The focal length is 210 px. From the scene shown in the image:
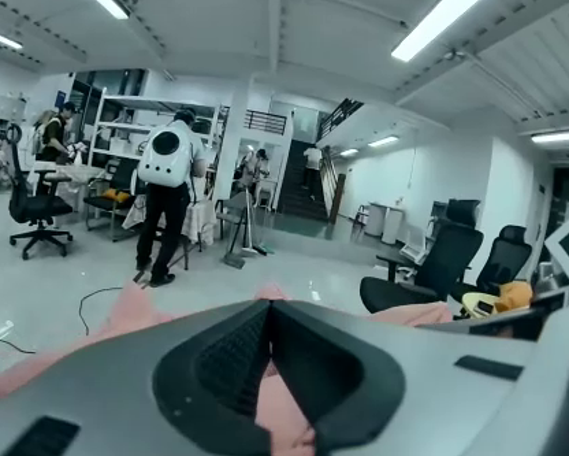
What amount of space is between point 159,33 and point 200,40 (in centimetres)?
63.3

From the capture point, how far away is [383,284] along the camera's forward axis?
1527 millimetres

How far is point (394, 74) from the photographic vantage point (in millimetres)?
2313

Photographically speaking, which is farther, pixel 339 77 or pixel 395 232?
pixel 395 232

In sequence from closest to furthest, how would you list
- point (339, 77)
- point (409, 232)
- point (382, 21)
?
1. point (382, 21)
2. point (339, 77)
3. point (409, 232)

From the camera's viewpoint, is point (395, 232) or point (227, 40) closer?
point (227, 40)

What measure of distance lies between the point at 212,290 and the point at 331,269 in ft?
5.764

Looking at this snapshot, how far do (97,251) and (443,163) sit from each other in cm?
522.6

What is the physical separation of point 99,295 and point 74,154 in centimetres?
202.7

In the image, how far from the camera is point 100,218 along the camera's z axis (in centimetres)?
235.2

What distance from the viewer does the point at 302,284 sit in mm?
2305

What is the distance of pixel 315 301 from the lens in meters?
1.982

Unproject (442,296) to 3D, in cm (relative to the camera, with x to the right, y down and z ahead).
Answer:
(97.4, 44.2, 112.2)

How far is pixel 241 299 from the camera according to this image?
5.687 feet

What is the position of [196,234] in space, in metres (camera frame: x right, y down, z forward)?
(-0.806, 0.075, 1.799)

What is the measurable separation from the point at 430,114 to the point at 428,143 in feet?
2.745

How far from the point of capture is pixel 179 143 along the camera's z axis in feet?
4.109

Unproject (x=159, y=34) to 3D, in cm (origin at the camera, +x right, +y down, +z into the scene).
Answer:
(-176.2, -274.5, 187.5)

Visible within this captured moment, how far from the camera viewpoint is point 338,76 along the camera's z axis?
8.736 feet

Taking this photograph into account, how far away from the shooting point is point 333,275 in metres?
2.725

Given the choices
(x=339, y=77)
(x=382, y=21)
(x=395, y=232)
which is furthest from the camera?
(x=395, y=232)

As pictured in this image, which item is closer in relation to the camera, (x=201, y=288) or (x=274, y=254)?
(x=201, y=288)

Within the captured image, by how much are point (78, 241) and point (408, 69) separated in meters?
4.531
